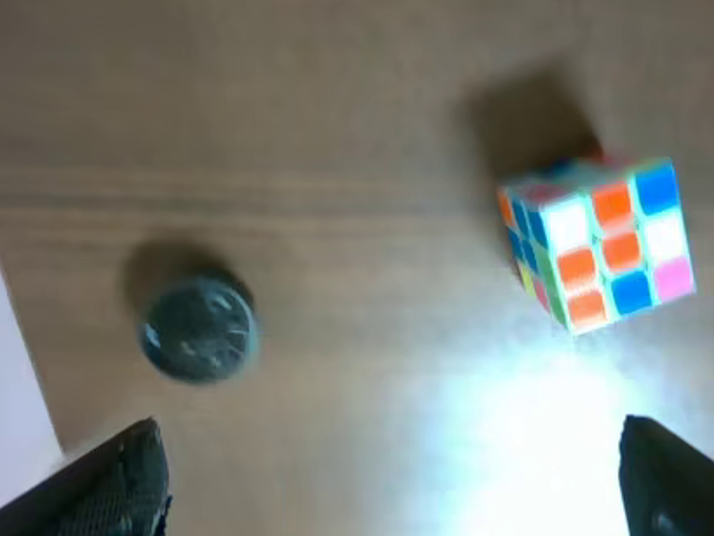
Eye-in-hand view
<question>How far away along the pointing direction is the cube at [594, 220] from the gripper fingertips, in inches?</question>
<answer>around 5.3 inches</answer>
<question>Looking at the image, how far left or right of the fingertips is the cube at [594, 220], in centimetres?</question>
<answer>right: 8.4 centimetres</answer>
